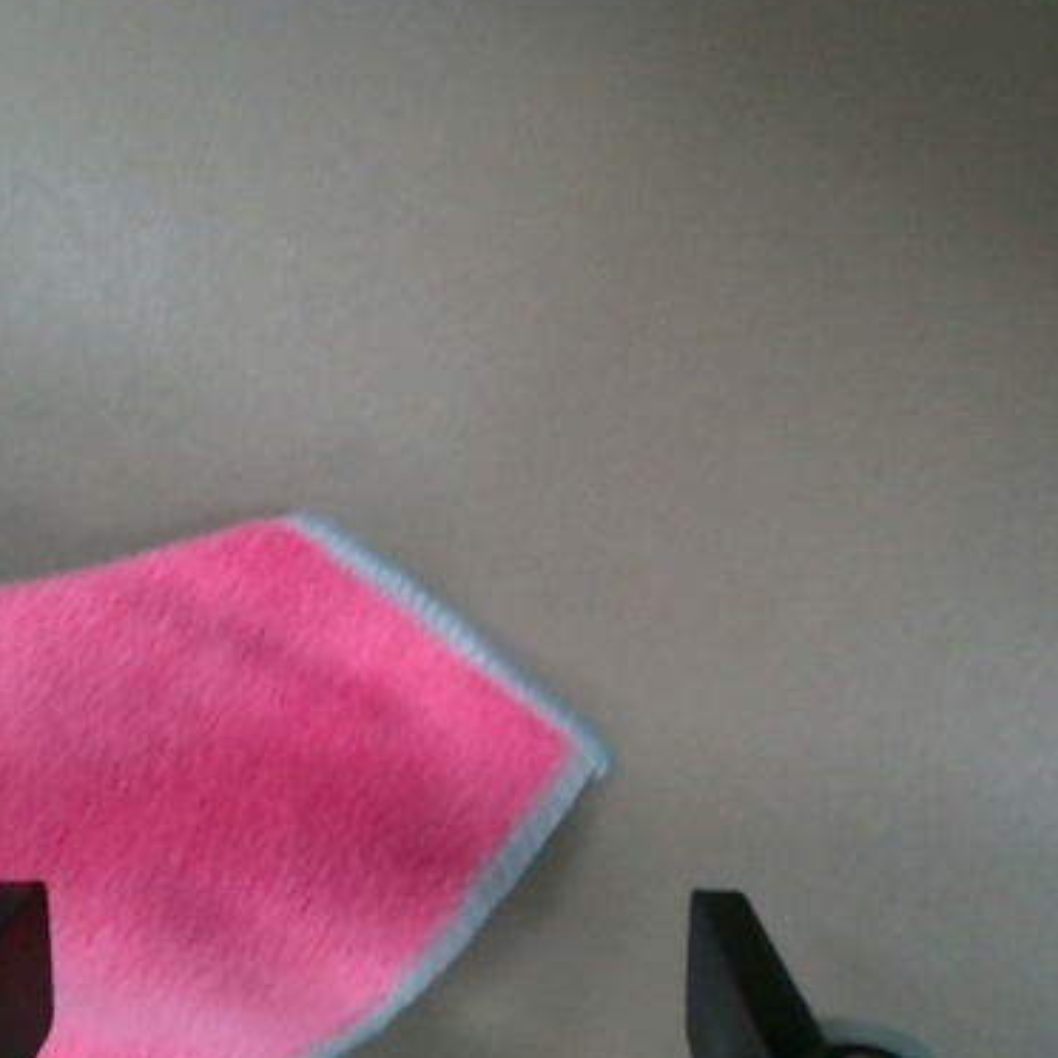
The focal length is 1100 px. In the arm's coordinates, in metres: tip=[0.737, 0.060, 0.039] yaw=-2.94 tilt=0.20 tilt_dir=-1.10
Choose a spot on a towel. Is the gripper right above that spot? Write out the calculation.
Towel: at (271, 777)
Spot straight below the gripper: (401, 860)
Offset right in the image ≈ -0.022 m
Offset up in the image ≈ 0.015 m
Image right, in the arm's axes = (cos(yaw), sin(yaw)) = (cos(-2.94), sin(-2.94)) = (-0.980, -0.200)
Image up, in the arm's axes = (-sin(yaw), cos(yaw)) = (0.200, -0.980)
Move = offset right × image right + offset up × image up = -0.022 × (-0.980, -0.200) + 0.015 × (0.200, -0.980) = (0.025, -0.010) m
Target = tip + move = (0.737, 0.060) + (0.025, -0.010) = (0.762, 0.050) m
Length of the move = √(0.025² + (-0.010)²) = 0.027 m
Lined up (within 0.02 m)? 0.027 ≥ 0.02, so no
